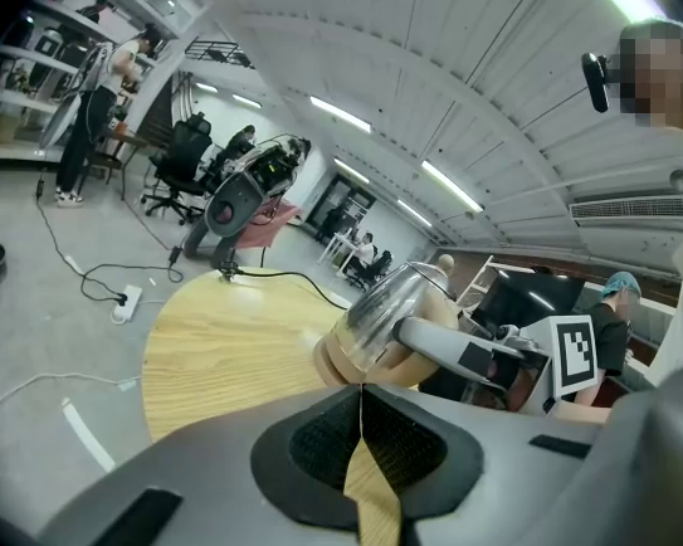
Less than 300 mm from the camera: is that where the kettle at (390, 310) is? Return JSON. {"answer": true}
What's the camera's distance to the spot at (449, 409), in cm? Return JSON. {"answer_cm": 6.0}
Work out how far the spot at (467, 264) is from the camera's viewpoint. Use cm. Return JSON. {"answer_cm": 405.7}
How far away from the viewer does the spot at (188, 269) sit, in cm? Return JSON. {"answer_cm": 132.6}
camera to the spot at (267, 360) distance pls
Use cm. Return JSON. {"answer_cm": 22.5}
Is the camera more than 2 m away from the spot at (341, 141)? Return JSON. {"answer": true}
